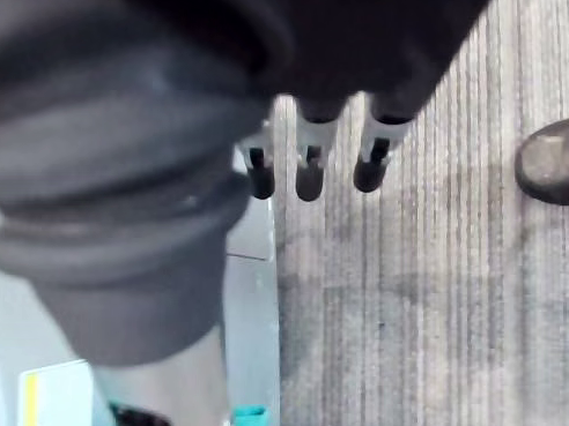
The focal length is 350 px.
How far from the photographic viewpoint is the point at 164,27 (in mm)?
40

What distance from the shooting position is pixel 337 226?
14.07 inches

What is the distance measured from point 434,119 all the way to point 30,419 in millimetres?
348

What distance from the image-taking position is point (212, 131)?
4.8cm

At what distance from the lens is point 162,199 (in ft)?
0.151

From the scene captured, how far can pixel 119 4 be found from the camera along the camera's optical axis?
36 millimetres

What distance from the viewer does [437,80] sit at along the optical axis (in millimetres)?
87

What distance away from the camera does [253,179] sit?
0.486 feet

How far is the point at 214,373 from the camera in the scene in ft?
0.214

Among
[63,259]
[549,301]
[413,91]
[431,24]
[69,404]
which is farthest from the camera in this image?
[549,301]

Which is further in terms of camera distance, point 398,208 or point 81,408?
point 398,208

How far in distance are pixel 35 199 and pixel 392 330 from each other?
0.329m

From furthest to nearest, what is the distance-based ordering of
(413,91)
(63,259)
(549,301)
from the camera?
(549,301)
(413,91)
(63,259)

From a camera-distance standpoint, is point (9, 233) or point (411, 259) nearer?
point (9, 233)

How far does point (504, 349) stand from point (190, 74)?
0.330 metres

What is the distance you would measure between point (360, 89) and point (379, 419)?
33.2cm

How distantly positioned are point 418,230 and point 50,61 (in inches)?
12.68

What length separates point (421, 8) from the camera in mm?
60

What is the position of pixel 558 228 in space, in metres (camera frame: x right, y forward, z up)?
(0.217, 0.273, -0.012)

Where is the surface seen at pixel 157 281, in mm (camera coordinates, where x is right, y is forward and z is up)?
(-18, 49, -10)

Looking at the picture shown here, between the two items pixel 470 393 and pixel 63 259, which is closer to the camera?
pixel 63 259

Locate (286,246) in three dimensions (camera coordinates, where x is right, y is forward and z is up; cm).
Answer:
(0.2, 35.6, -3.5)

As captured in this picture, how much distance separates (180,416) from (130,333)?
0.023 m
